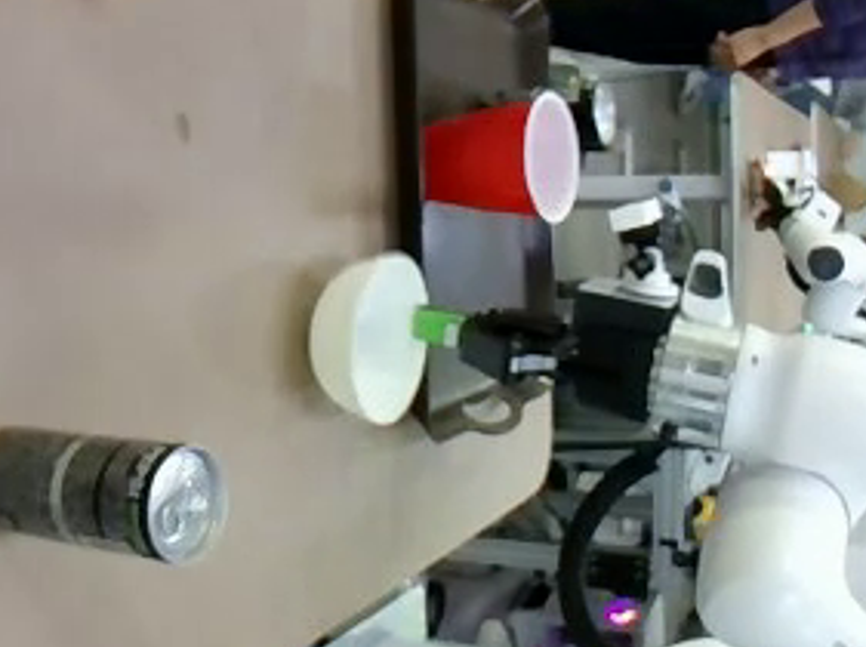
The longest side of the red cup seen at (506,158) is approximately 14.0cm.
Measured across, the red cup seen at (506,158) comes to 9.1cm.
The scene depth at the can seen at (143,497) is 49.8cm.
From the viewpoint of this photo, the red cup seen at (506,158) is 94.0cm away.
